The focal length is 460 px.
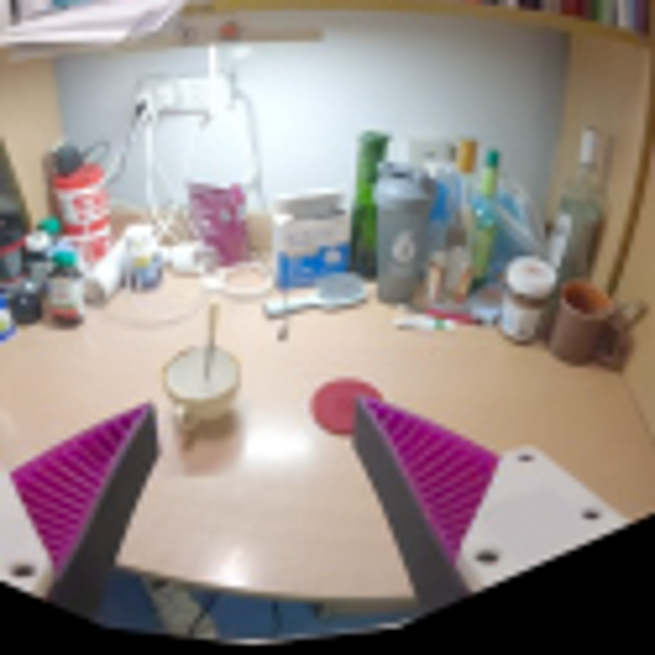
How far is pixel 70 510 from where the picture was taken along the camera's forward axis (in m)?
0.087

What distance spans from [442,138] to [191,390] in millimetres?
697

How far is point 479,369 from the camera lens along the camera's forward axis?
2.143 ft

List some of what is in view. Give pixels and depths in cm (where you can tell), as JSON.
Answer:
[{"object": "desk", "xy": [243, 510], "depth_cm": 46.3}, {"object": "white cup", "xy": [206, 385]}]

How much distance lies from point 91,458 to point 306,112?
2.848ft

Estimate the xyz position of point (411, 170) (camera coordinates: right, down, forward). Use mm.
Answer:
(133, -231, 659)

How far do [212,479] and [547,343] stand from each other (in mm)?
541

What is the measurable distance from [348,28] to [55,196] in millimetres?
670

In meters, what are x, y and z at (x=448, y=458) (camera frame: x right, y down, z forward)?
(0.033, 0.036, 0.118)

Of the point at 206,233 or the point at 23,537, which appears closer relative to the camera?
the point at 23,537

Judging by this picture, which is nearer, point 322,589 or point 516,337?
point 322,589

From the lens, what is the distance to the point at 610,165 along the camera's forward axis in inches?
23.85

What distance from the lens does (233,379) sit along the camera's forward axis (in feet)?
1.865

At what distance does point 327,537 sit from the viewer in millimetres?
444

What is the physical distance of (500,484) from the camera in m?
0.098

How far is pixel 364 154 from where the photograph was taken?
71.6 cm

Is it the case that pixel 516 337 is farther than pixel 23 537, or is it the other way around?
pixel 516 337

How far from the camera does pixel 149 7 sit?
15.04 inches
